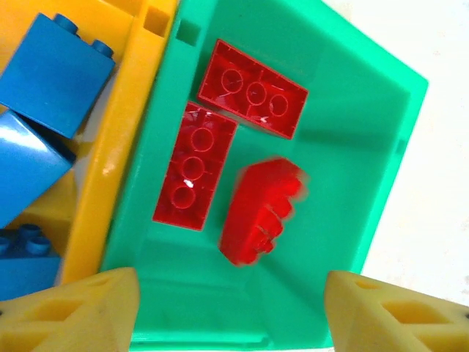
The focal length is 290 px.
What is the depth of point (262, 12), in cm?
10.7
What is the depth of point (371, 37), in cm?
21.6
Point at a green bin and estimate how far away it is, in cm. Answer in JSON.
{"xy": [381, 139], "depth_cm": 14.2}
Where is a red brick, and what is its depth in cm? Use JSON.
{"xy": [262, 213], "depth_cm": 15.2}
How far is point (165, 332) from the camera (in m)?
0.143
